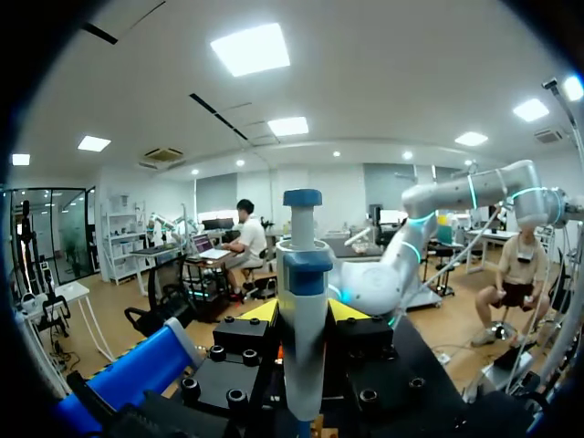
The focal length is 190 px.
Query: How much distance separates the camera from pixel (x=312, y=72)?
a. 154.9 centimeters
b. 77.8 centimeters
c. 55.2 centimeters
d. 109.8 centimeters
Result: a
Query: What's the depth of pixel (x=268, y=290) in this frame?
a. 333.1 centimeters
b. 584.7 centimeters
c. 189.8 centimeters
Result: c
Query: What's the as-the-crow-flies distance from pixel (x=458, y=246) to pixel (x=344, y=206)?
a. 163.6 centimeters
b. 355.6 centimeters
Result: b
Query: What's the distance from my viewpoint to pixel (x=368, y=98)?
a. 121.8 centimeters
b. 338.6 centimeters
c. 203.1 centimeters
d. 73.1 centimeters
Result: c
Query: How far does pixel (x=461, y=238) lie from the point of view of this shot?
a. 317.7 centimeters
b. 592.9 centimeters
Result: a
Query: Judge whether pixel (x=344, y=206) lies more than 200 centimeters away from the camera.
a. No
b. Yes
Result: b
